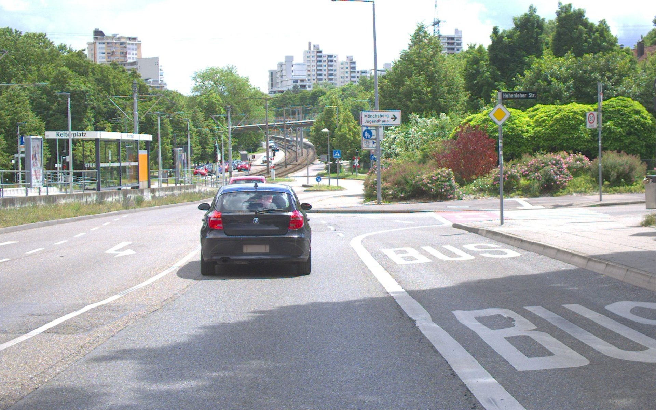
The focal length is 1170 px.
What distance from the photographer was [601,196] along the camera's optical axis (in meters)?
42.1

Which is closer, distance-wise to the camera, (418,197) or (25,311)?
(25,311)

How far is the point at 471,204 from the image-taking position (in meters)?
41.5

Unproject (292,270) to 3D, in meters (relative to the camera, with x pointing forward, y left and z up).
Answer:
(18.78, 0.54, -1.12)

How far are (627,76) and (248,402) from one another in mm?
60718

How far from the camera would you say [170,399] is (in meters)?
8.10

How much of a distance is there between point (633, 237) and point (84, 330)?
12542 millimetres

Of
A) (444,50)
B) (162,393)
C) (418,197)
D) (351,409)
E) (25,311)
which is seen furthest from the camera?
(444,50)

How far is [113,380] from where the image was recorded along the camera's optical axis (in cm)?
877

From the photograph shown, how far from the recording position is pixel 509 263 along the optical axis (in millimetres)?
18798

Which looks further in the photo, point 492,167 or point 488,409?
point 492,167

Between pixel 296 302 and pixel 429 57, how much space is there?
195ft

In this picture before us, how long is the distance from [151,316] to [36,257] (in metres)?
9.33

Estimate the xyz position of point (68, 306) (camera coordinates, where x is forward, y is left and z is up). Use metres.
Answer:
(13.60, 2.98, -1.22)

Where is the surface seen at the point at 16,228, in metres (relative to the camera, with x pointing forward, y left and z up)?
(30.35, 8.03, -0.72)

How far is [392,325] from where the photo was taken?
1213 centimetres

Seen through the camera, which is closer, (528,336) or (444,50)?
(528,336)

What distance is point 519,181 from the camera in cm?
4599

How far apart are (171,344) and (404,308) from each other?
370 cm

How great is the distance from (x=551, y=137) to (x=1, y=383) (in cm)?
4952

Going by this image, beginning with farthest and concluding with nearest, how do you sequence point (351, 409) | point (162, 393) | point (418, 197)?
point (418, 197) > point (162, 393) > point (351, 409)

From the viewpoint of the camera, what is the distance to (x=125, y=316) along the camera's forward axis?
12650 mm

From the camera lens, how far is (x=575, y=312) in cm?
1258
